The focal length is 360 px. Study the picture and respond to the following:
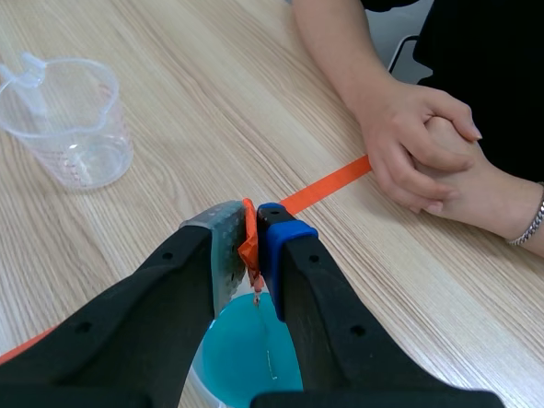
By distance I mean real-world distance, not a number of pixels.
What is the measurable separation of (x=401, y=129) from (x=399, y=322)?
17.1cm

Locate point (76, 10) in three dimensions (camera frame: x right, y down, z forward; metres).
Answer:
(-0.272, -0.270, 0.511)

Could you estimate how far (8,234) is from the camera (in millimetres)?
318

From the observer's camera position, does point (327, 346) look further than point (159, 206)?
No

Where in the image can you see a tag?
(248,242)

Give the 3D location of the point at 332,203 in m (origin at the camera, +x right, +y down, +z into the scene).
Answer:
(0.061, -0.001, 0.360)

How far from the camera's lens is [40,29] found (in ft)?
1.580

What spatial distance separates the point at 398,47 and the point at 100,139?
0.630 meters

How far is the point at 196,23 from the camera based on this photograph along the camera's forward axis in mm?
516

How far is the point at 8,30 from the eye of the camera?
0.474m

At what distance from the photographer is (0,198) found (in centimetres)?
33.7

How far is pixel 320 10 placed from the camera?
460 millimetres

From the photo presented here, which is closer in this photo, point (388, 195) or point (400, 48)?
point (388, 195)

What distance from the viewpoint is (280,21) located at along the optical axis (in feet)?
1.756

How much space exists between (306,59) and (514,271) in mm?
356

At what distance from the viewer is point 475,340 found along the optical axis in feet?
0.958

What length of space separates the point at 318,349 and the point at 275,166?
32.0 cm

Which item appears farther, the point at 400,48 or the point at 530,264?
the point at 400,48
